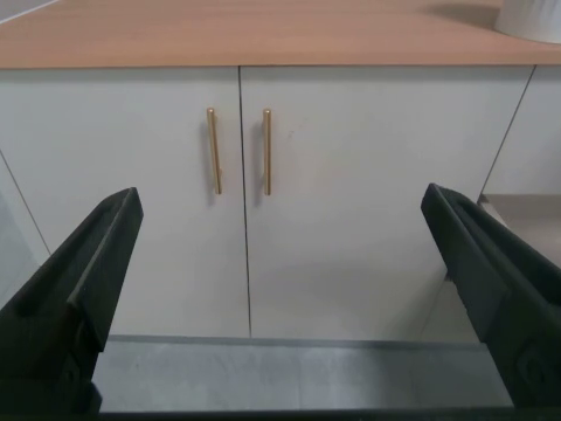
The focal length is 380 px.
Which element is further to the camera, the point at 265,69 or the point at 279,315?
the point at 279,315

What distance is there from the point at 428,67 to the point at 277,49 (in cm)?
20.7

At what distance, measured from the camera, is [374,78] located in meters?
0.540

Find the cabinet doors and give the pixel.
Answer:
(234, 199)

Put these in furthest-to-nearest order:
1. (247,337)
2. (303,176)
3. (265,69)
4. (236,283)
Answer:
(247,337)
(236,283)
(303,176)
(265,69)

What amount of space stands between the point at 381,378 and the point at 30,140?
0.931m

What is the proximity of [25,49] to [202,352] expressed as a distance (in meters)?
0.790

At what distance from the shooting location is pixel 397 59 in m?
0.523

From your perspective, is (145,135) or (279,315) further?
(279,315)

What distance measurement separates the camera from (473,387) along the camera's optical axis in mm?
965

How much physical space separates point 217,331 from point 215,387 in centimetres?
15.4

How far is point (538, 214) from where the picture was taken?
723mm

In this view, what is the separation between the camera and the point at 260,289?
0.810 metres

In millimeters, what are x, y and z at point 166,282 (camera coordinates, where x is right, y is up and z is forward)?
(-244, -153, 787)

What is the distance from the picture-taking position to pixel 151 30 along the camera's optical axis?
612 millimetres

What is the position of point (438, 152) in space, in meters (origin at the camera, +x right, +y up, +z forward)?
(0.247, 0.091, 0.617)

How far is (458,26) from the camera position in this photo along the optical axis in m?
0.634

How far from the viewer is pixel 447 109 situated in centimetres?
57.4
